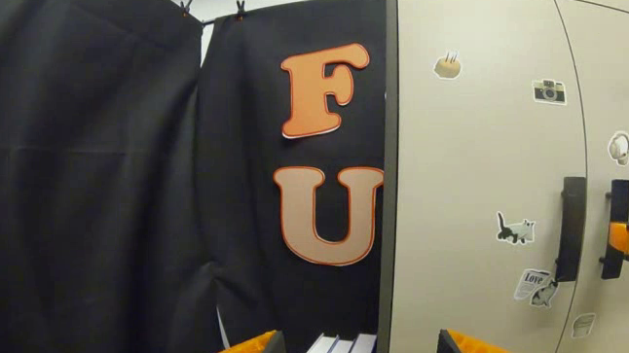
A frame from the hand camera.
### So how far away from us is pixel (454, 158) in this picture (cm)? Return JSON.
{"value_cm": 36.4}

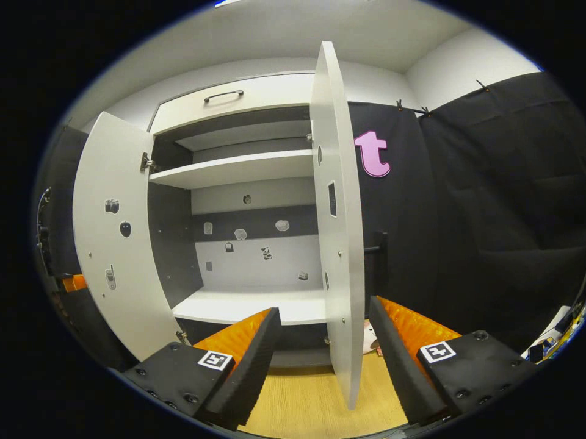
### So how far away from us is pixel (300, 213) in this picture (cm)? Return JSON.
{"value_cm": 66.4}

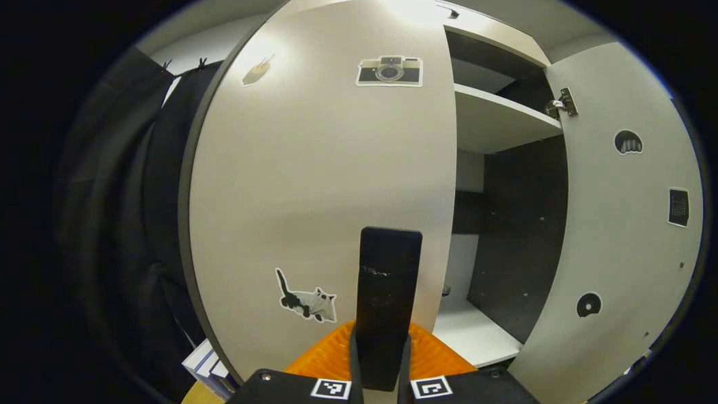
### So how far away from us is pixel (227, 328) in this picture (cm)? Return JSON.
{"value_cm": 17.7}

